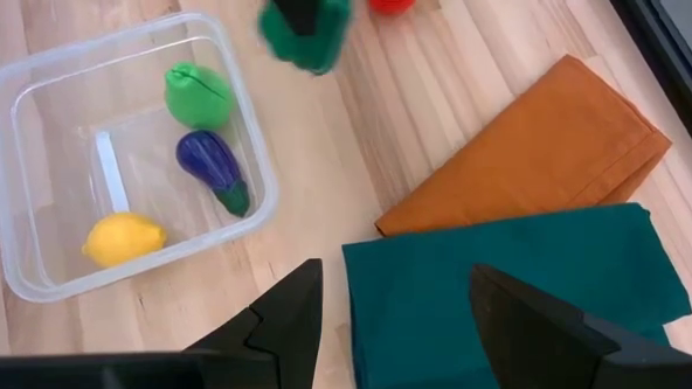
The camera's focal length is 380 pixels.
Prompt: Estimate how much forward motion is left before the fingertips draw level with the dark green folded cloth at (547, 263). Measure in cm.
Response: 15.4

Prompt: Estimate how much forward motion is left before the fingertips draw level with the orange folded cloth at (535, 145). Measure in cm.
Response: 21.7

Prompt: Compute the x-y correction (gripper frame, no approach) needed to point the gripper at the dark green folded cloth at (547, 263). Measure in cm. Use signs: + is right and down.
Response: 13.1, 7.7

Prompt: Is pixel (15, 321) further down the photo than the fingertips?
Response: Yes

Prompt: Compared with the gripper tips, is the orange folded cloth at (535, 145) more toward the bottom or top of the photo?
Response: Top

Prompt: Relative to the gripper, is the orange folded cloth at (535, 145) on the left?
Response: No

